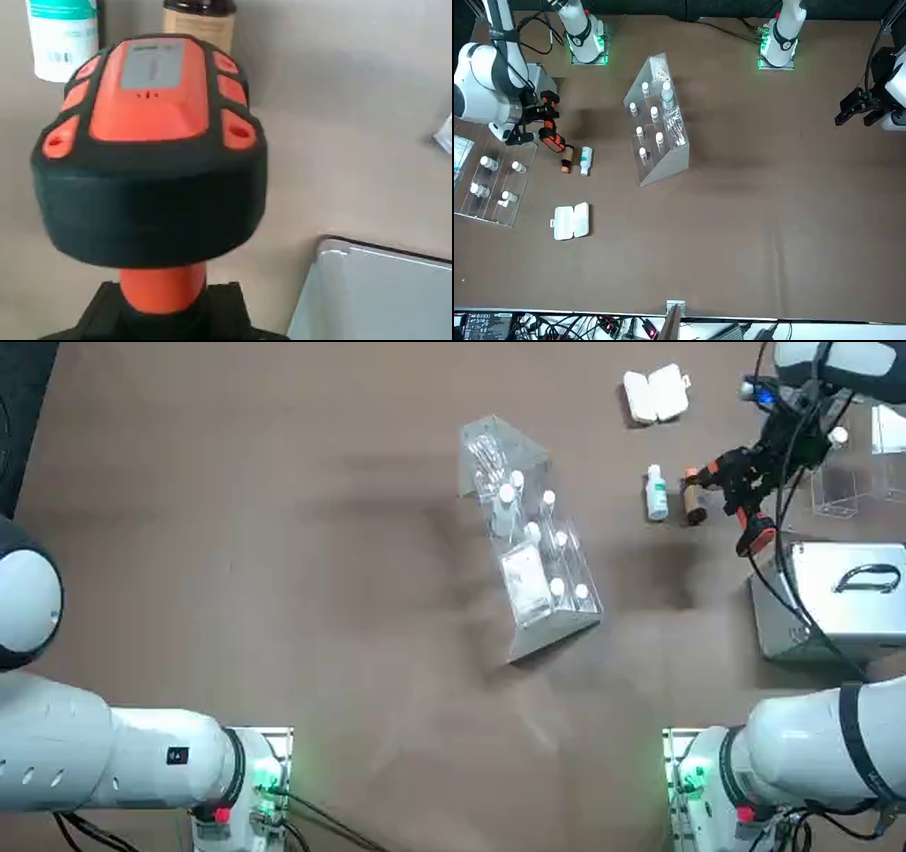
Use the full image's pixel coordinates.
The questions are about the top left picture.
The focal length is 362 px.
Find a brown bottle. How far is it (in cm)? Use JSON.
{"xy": [200, 11], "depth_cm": 20.5}
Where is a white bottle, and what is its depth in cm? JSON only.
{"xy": [61, 14], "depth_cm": 22.2}
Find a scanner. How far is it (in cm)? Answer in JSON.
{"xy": [150, 150], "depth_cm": 7.8}
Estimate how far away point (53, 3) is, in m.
0.219
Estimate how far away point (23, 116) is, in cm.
31.3
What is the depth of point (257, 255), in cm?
33.3
